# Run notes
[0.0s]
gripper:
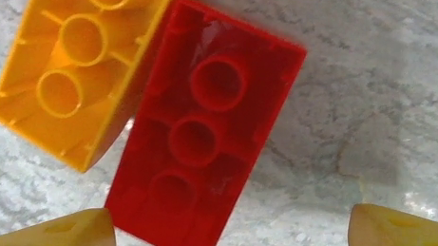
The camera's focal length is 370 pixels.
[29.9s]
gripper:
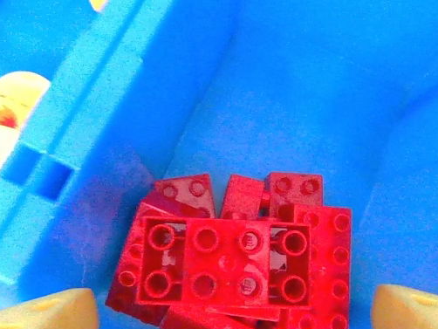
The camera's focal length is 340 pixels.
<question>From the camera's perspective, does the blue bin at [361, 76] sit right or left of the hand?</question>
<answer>right</answer>
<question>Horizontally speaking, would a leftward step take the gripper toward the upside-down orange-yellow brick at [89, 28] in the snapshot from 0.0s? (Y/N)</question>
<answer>Y</answer>
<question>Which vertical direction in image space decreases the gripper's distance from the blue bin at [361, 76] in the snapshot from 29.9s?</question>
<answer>up</answer>
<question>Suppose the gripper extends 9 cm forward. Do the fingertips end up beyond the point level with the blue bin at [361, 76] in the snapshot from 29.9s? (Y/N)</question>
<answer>N</answer>
